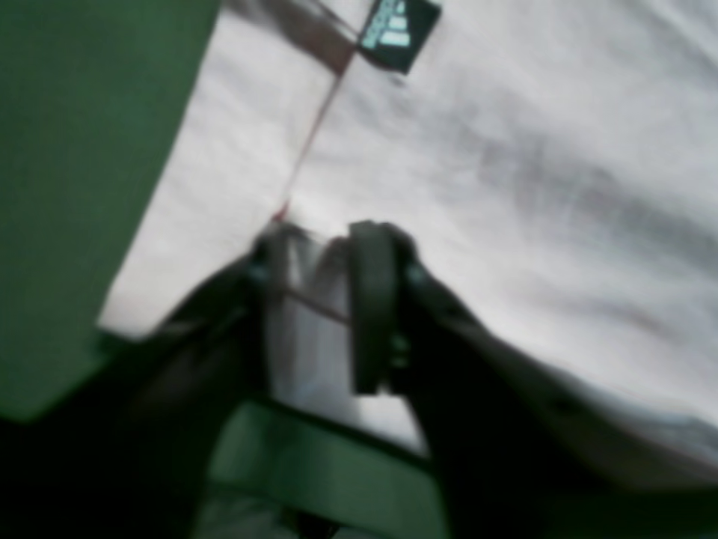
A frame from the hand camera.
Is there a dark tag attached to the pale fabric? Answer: Yes, there is.
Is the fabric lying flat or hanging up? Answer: Lying mostly flat
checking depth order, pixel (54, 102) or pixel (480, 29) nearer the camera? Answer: pixel (54, 102)
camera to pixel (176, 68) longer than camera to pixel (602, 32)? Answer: no
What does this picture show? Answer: A pale cloth garment with a small dark tag lies on a green surface, with a dark, blurry gripper in the foreground.
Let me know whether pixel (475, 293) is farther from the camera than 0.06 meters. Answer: yes
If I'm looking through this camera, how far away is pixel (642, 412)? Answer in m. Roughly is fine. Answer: 0.16 meters
